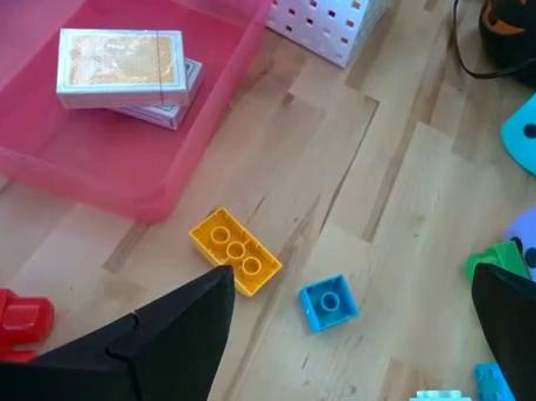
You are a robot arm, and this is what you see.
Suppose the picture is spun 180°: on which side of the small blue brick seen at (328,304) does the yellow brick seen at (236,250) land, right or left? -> Right
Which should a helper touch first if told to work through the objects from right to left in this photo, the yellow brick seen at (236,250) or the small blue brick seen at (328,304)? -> The small blue brick
